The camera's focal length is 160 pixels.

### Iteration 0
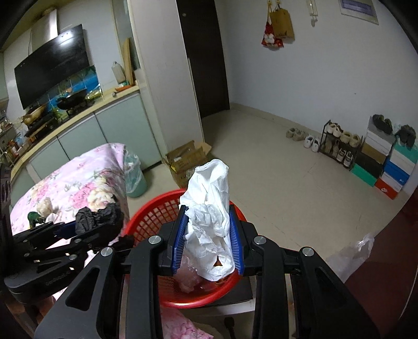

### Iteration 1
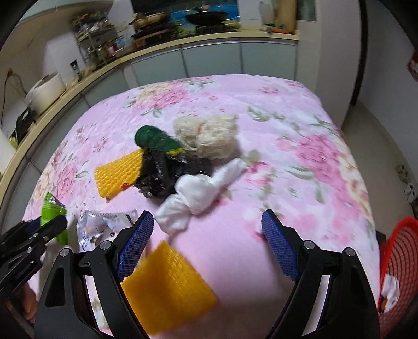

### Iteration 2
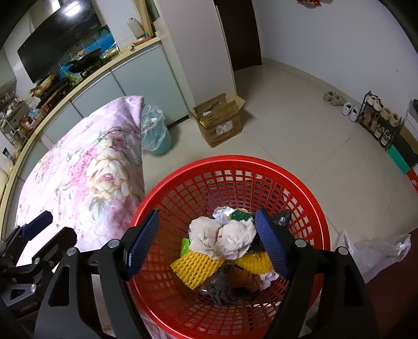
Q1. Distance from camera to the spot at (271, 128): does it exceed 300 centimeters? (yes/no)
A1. No.

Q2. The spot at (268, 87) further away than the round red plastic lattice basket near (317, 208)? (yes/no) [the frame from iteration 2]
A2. Yes.

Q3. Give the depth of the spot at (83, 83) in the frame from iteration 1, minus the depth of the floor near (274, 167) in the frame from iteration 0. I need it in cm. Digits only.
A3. -72.2

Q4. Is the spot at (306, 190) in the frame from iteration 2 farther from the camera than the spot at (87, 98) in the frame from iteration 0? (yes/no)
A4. No.

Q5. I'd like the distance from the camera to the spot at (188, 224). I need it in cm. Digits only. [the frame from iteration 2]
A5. 22.8

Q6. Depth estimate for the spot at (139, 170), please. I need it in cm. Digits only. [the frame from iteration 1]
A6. 16.2

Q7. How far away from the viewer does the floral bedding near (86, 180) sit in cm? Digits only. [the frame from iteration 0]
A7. 34.1

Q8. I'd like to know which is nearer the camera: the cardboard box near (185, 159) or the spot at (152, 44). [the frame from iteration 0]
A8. spot at (152, 44)

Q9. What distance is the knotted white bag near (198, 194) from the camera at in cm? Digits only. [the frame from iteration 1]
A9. 12.7

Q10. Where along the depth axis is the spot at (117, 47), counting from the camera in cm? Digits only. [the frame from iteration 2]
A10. 97.6

